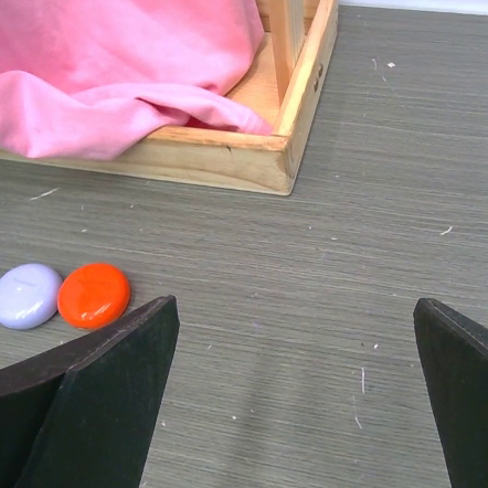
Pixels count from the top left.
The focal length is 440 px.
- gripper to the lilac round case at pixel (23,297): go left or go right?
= left
